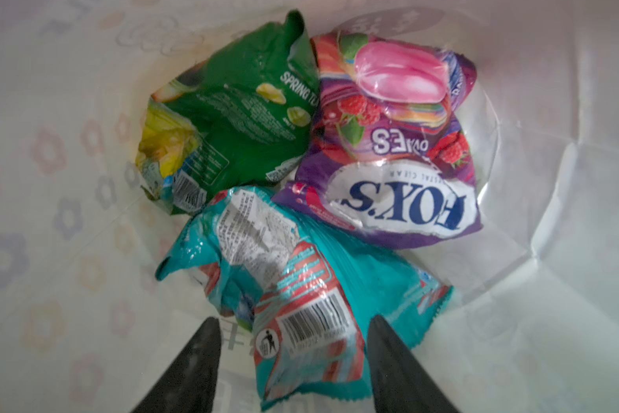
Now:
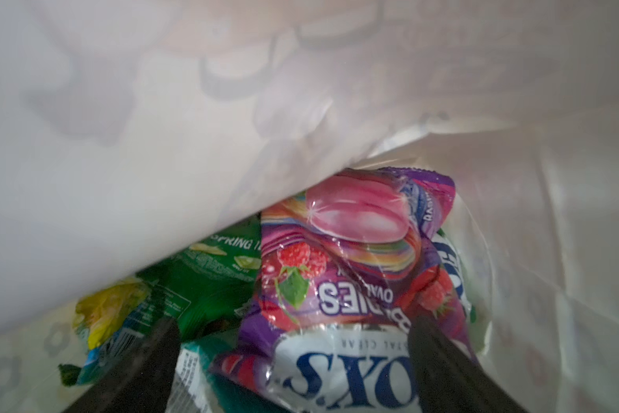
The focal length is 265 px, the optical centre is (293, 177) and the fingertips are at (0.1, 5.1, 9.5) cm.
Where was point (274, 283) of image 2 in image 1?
[336, 127]
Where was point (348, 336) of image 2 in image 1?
[396, 168]
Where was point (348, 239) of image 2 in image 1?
[392, 101]
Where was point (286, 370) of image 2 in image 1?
[341, 194]
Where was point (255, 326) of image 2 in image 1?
[316, 162]
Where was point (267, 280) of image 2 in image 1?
[330, 124]
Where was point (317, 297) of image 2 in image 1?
[370, 140]
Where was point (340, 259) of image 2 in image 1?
[387, 115]
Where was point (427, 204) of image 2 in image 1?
[458, 79]
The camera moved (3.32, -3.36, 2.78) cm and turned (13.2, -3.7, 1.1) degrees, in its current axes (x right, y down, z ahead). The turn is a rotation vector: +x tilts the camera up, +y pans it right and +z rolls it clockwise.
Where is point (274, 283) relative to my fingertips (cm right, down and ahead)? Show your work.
Same point in image 1: (336, 127)
Lens distortion: small, but non-square pixels can throw off triangulation
Depth by eye ≈ 11.5 cm
Right of the camera ≈ -0.8 cm
Down from the camera ≈ 4.3 cm
From the fingertips = (right, down, depth) - fingertips = (-0.8, 4.3, 11.5) - (0.1, 5.1, 9.5) = (-0.9, -0.8, 2.0) cm
Would the fingertips close on that exact spot? no
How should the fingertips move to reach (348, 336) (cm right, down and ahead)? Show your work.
Same point in image 1: (396, 168)
Lens distortion: small, but non-square pixels can throw off triangulation
Depth by eye ≈ 10.7 cm
Right of the camera ≈ 2.2 cm
Down from the camera ≈ 6.0 cm
From the fingertips = (right, down, depth) - fingertips = (2.2, 6.0, 10.7) - (0.1, 5.1, 9.5) = (2.1, 0.9, 1.2) cm
Would the fingertips close on that exact spot? maybe
